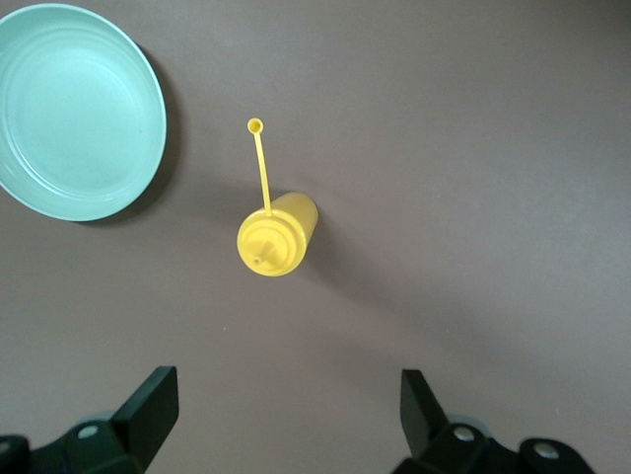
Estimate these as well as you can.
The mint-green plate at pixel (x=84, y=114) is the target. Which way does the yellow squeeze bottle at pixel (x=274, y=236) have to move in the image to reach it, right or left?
left
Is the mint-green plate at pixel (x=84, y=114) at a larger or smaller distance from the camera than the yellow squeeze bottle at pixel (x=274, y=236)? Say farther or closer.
farther
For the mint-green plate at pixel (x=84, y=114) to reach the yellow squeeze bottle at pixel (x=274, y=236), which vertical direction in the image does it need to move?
down
